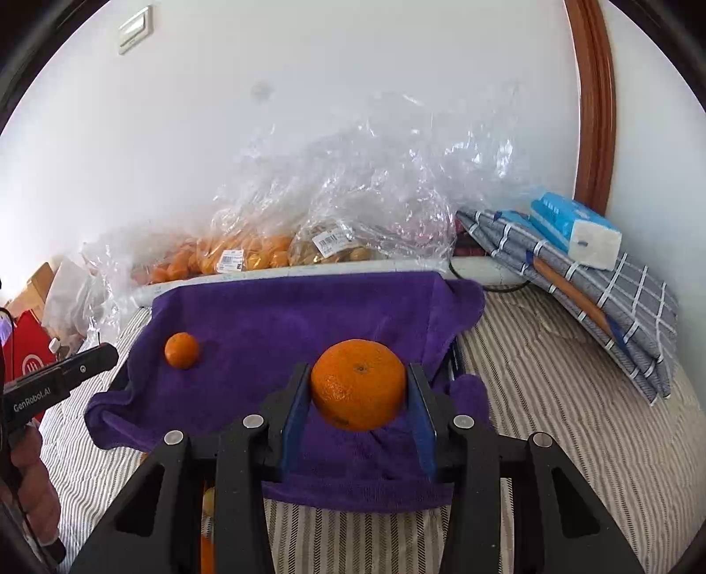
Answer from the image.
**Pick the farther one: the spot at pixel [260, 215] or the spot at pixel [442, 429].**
The spot at pixel [260, 215]

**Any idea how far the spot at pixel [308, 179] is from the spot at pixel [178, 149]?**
Approx. 26.4 cm

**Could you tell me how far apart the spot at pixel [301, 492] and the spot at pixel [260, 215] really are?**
Approx. 37.7 cm

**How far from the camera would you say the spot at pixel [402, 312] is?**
Approx. 26.2 cm

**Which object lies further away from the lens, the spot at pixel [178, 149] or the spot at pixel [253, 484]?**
The spot at pixel [178, 149]

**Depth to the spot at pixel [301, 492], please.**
Approx. 12.5 cm

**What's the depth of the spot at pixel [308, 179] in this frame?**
Approx. 36.3 cm

